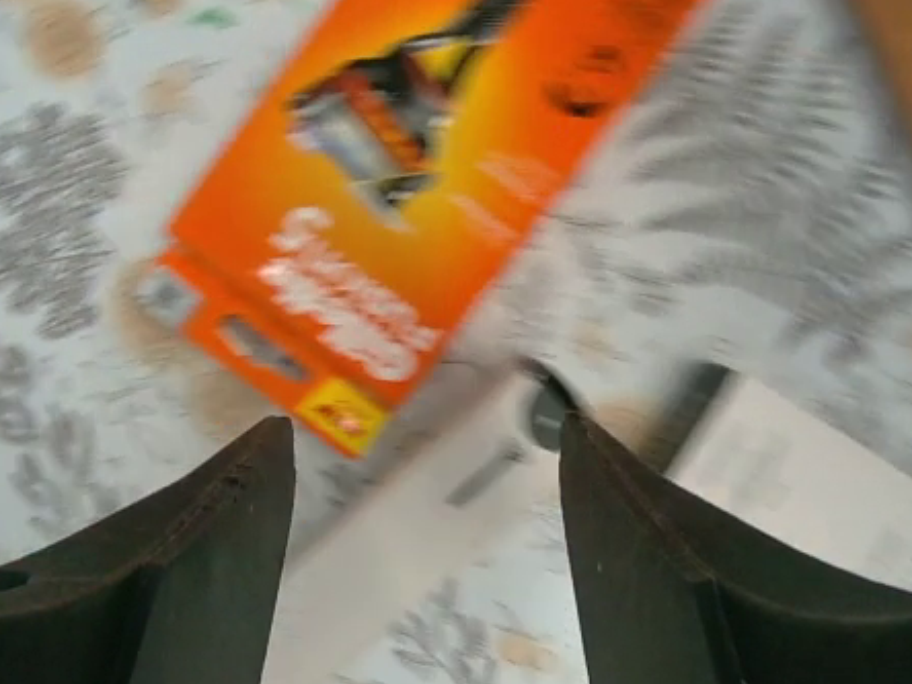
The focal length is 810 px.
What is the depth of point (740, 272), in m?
0.290
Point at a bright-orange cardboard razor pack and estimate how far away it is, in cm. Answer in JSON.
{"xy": [508, 15], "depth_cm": 26.6}
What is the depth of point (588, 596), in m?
0.125
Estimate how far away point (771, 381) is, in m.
0.291
